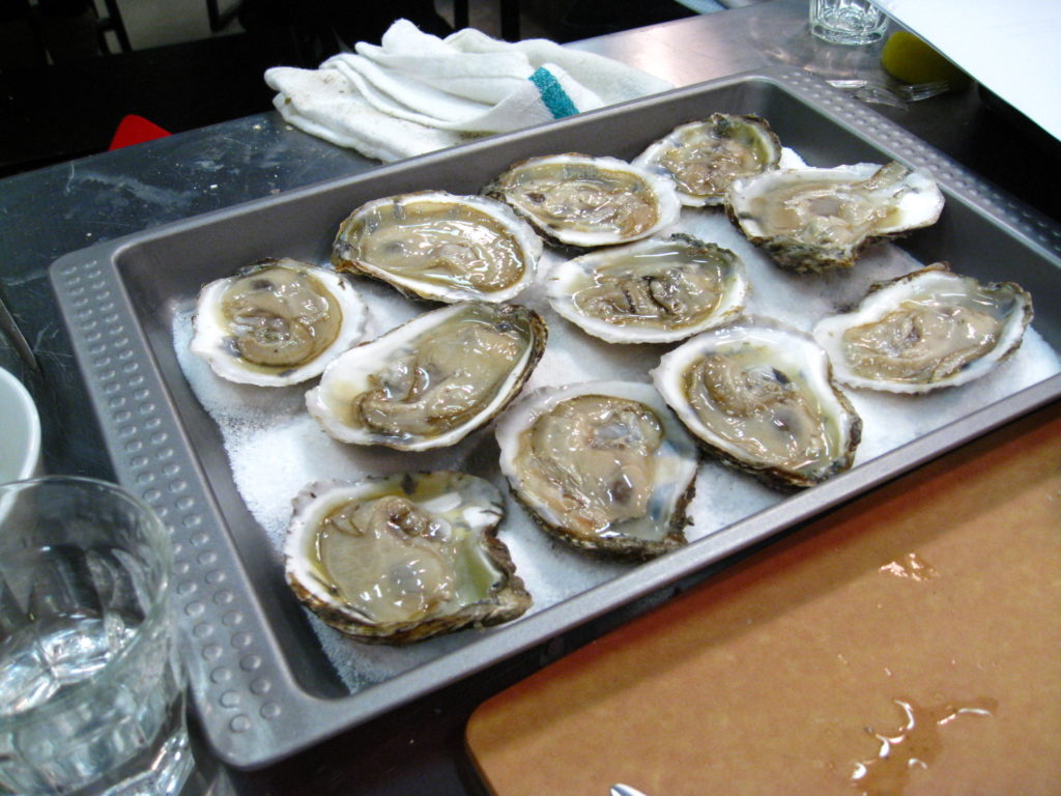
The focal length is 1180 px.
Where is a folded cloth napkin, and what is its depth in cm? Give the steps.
Pixel: (447, 89)
Edges: (275, 102), (666, 83)
Span in pixels = √((666 - 275)² + (102 - 83)²) = 391 px
Physical span ≈ 23.2 cm
Depth = focal length · physical span / span in pixels = 1180 · 23.2 / 391 = 70.0 cm
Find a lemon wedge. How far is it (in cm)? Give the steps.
Pixel: (918, 61)
Edges: (883, 48), (968, 82)
Span in pixels = √((968 - 883)² + (82 - 48)²) = 92 px
Physical span ≈ 5.8 cm
Depth = focal length · physical span / span in pixels = 1180 · 5.8 / 92 = 74.4 cm
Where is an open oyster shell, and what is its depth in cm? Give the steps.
Pixel: (402, 557)
Edges: (285, 545), (515, 567)
Span in pixels = √((515 - 285)² + (567 - 545)²) = 231 px
Physical span ≈ 9.4 cm
Depth = focal length · physical span / span in pixels = 1180 · 9.4 / 231 = 48.0 cm
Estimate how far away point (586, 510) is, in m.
0.503
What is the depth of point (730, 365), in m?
0.549
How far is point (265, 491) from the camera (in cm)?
51.4
